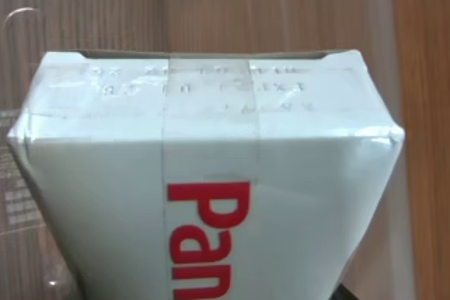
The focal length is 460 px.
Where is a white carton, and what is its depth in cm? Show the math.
Location: (205, 161)
Endpoints: (44, 215), (372, 213)
Apparent span = sqrt((372 - 44)^2 + (215 - 213)^2) = 328 px
Real span: about 4.6 cm
Distance = focal length * real span / apparent span = 460 * 4.6 / 328 = 6.5 cm
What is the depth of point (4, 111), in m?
0.158
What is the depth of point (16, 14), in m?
0.161
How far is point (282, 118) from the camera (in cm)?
6.0
